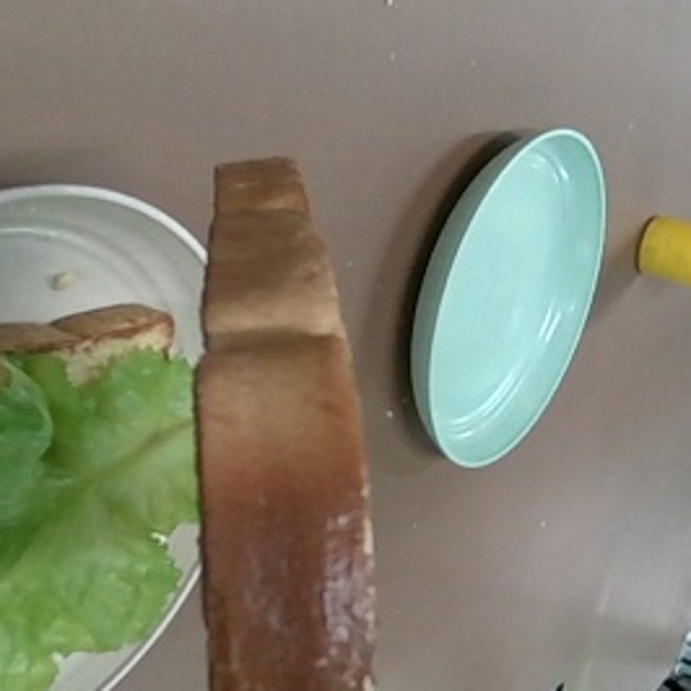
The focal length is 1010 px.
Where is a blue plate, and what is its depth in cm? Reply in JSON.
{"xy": [505, 300], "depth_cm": 61.6}
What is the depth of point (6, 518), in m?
0.303
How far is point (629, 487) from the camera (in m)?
1.035
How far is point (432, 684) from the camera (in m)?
0.746
